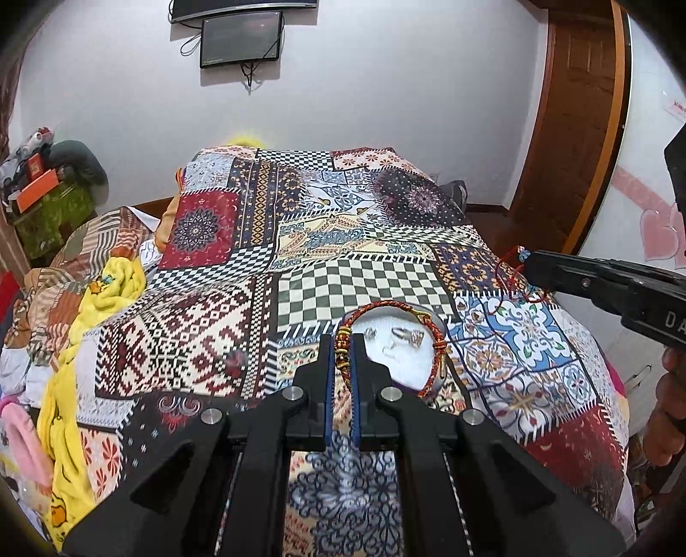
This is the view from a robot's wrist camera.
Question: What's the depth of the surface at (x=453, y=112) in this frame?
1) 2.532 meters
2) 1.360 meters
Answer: 2

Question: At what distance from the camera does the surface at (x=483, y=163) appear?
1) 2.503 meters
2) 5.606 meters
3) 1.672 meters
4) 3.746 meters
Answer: 3

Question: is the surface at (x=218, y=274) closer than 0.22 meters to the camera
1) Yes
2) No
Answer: 2

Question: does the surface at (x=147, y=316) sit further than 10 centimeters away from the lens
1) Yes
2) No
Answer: 1

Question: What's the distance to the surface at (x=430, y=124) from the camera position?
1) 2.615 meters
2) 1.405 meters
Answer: 2

